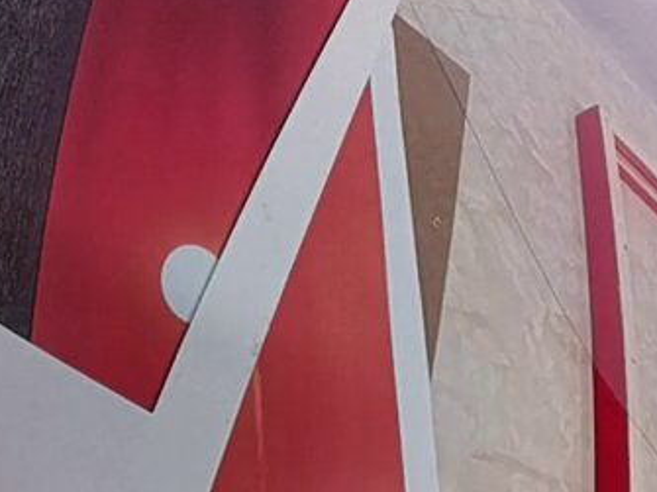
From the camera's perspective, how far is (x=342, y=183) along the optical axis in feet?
0.904

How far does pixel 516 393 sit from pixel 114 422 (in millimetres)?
189

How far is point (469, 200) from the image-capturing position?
0.333m

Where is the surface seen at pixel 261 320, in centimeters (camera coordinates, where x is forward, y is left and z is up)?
(22.6, 2.2, -2.4)

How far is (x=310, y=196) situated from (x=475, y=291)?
3.73 inches

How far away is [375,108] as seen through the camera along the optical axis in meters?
0.308

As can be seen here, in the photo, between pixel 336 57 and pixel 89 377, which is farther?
pixel 336 57

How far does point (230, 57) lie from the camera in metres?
0.264

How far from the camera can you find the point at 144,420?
18.7 centimetres

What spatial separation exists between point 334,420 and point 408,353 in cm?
4.8

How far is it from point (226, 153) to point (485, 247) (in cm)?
14.2

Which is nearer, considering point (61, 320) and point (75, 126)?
point (61, 320)

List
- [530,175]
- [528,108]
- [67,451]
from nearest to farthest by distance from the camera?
[67,451]
[530,175]
[528,108]

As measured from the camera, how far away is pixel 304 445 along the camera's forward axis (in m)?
0.217

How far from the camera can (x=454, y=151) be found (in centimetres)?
33.6

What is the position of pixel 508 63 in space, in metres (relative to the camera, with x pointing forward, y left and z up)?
(0.423, -0.113, 0.118)

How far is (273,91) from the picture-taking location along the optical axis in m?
0.271

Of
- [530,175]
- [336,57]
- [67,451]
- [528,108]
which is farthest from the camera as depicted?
[528,108]

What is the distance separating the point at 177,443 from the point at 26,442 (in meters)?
0.045

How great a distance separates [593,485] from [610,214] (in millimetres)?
165

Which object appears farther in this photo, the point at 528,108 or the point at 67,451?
the point at 528,108

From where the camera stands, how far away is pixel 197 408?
0.651 ft

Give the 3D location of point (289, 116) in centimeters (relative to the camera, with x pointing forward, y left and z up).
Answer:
(27.1, 1.6, 5.1)
